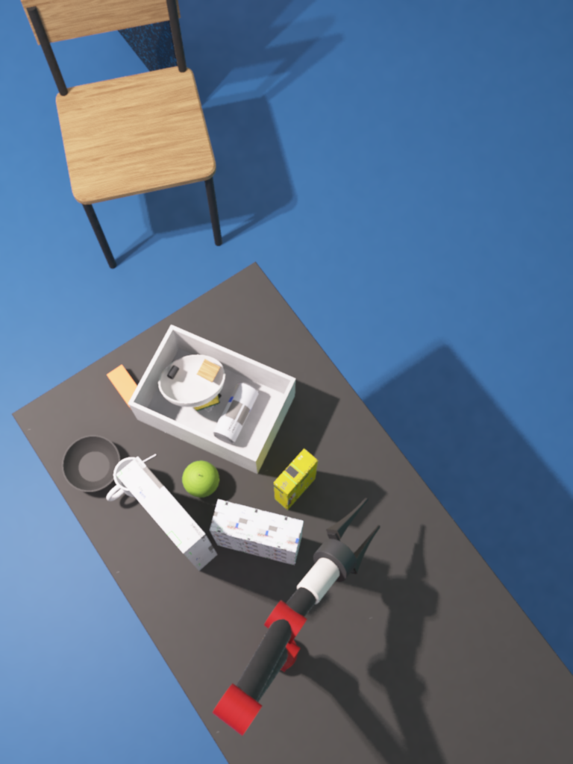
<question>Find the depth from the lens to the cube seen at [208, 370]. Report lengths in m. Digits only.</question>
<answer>1.80</answer>
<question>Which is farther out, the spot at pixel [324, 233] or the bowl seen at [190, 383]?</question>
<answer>spot at pixel [324, 233]</answer>
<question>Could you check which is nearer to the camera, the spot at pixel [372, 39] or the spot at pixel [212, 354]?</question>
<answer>spot at pixel [212, 354]</answer>
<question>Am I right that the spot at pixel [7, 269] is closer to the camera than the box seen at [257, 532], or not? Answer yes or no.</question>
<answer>No.</answer>
